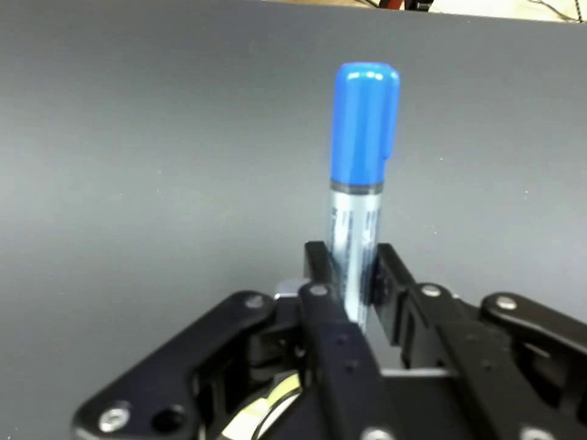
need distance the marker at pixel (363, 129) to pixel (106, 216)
25.3 cm
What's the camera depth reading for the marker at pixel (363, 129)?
13.9 cm
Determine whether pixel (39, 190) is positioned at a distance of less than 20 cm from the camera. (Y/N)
N
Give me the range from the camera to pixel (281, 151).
34.7 cm
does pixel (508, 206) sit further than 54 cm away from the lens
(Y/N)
N
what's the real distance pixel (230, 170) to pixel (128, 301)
12.3 cm
